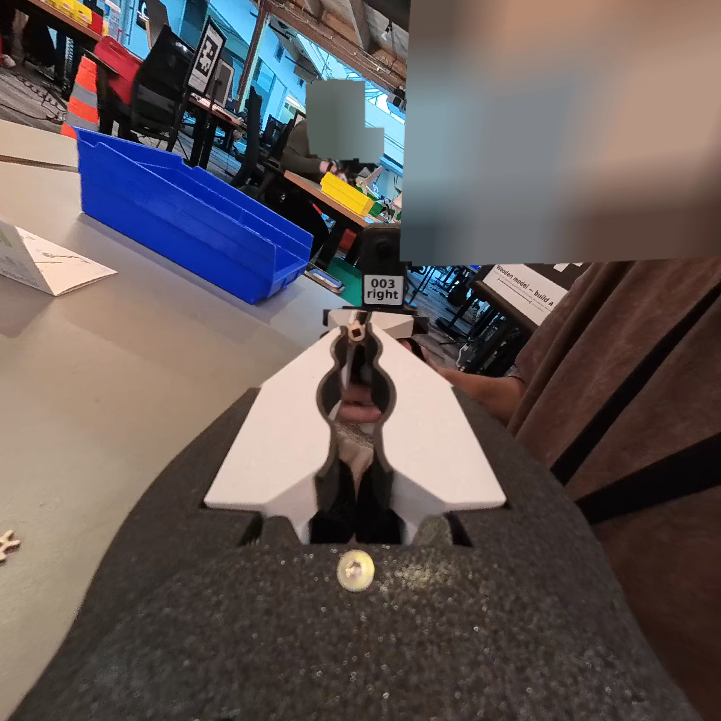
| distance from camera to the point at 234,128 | 3474 millimetres |
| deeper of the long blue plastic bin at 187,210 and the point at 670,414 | the long blue plastic bin at 187,210 |
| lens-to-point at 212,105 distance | 2948 millimetres |
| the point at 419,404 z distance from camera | 90 millimetres |
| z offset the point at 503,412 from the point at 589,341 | 122 millimetres |
